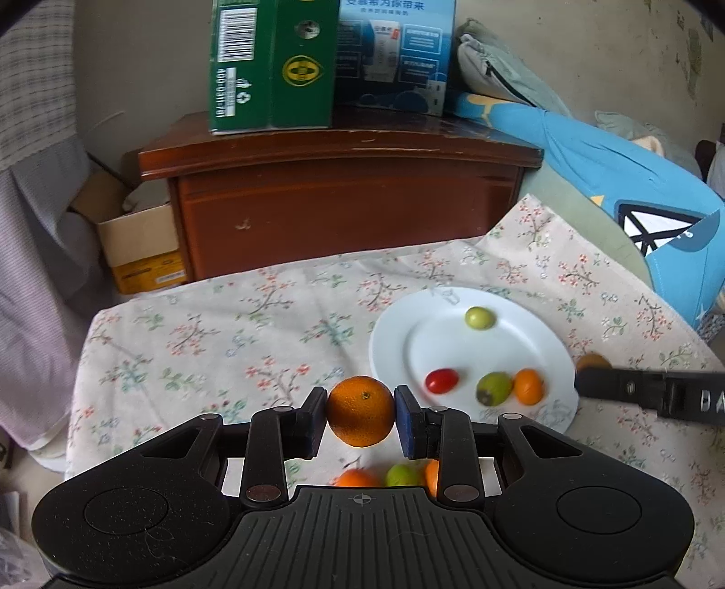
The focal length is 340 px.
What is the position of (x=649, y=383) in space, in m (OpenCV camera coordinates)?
(0.129, 0.031, 0.109)

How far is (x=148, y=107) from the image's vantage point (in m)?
0.484

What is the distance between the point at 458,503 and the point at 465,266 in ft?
1.300

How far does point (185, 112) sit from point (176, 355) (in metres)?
0.540

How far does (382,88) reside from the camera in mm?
480

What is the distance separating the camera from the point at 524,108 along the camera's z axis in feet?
1.331

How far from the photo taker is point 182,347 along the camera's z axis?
0.287 meters

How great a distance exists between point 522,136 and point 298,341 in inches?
17.00

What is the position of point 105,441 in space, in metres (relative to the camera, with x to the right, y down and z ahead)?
(-0.207, 0.103, 0.198)

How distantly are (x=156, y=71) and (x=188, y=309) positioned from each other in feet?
1.772

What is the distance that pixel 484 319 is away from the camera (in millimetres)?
323

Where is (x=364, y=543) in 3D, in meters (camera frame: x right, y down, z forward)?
(0.000, 0.038, 0.047)

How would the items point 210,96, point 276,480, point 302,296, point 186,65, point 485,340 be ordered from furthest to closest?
point 186,65 > point 302,296 > point 485,340 > point 210,96 > point 276,480

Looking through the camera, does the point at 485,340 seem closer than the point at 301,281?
Yes

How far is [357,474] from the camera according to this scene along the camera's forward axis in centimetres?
19.2

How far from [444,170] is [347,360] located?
0.252m

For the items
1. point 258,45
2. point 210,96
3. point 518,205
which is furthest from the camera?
point 518,205

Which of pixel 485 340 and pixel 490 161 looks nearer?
pixel 485 340

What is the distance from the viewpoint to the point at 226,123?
0.826 ft

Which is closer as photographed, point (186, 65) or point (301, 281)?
point (301, 281)

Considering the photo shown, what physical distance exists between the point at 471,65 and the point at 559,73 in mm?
585

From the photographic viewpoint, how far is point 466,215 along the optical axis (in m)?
0.432

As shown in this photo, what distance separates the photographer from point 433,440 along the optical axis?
0.105 meters
